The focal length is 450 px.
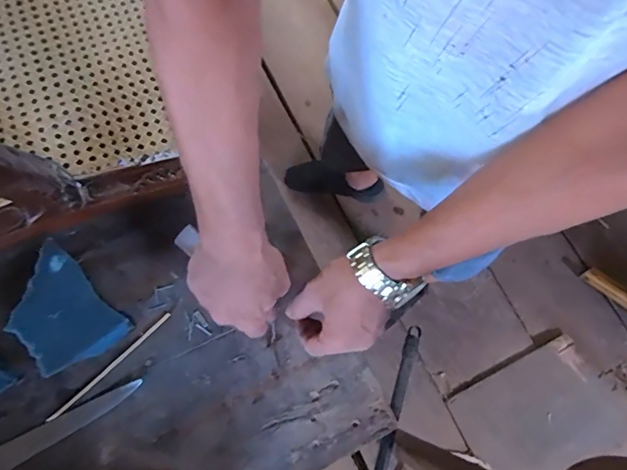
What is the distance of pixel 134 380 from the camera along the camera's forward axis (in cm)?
47.5

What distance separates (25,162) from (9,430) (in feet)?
0.894

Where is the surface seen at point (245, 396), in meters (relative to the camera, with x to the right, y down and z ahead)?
(-0.072, 0.172, 0.477)

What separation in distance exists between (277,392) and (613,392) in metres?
1.111

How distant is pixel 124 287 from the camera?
1.658ft

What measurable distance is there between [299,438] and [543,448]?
90.0cm

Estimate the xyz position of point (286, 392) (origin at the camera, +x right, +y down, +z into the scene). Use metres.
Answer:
(-0.029, 0.168, 0.479)

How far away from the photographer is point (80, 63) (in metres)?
0.553

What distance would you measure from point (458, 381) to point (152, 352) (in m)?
0.907

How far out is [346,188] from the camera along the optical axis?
3.912ft

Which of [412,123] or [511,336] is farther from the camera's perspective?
[511,336]

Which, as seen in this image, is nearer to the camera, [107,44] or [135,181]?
[135,181]

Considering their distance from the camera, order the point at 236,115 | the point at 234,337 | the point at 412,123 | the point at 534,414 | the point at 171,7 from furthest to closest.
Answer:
the point at 534,414, the point at 234,337, the point at 412,123, the point at 236,115, the point at 171,7

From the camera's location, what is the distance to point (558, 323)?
48.26 inches

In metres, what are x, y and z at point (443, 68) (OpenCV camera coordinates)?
(0.097, -0.124, 0.334)

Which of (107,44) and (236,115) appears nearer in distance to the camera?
(236,115)

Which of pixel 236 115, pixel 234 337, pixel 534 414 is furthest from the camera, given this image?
pixel 534 414

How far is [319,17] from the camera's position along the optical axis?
1.389 m

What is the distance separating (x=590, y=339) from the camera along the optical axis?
118.7cm

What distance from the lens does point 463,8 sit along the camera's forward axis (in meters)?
0.269

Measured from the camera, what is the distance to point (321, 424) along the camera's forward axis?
0.472 metres

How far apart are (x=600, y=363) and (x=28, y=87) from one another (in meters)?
1.355

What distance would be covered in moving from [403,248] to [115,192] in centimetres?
32.4
